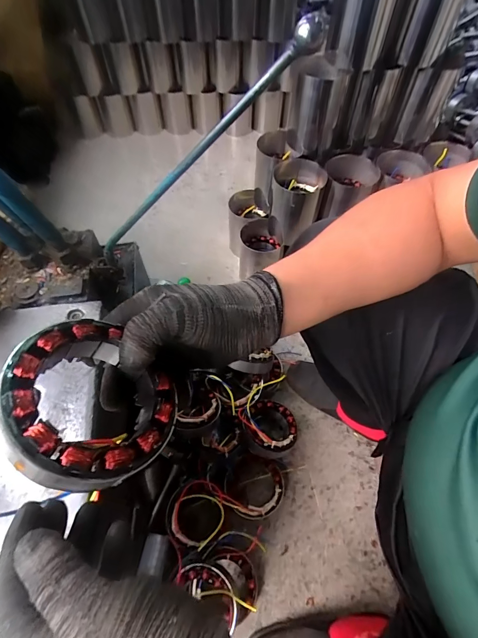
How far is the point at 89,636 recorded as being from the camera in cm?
16.5

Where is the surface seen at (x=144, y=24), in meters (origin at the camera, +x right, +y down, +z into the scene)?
(-0.286, -0.895, 1.058)

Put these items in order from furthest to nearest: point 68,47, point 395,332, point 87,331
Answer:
point 68,47 → point 395,332 → point 87,331

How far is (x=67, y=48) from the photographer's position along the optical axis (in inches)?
44.18

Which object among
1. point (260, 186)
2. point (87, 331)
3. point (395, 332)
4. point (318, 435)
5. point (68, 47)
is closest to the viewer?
point (87, 331)

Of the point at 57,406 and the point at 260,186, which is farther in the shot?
the point at 260,186

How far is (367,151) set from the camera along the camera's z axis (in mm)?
847

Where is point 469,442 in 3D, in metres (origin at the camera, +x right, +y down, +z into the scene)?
(0.187, 0.100, 0.283)

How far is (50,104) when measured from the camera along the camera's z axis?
1216mm

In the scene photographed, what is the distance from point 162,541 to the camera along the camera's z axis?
61.8cm

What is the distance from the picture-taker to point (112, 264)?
1.965 ft

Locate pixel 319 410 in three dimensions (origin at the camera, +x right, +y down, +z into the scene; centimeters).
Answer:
(18.8, 21.5, 81.5)

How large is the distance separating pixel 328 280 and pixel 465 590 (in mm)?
258

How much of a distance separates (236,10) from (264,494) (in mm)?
1350

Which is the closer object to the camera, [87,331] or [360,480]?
[87,331]

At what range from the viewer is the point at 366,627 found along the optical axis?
0.54 m

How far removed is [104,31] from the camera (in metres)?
1.08

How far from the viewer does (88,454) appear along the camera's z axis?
0.21m

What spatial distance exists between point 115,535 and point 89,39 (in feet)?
4.59

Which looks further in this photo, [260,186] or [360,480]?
[260,186]

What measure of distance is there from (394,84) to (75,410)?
945 mm

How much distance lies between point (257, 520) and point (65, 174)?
1271 millimetres

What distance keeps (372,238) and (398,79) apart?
69.2 centimetres
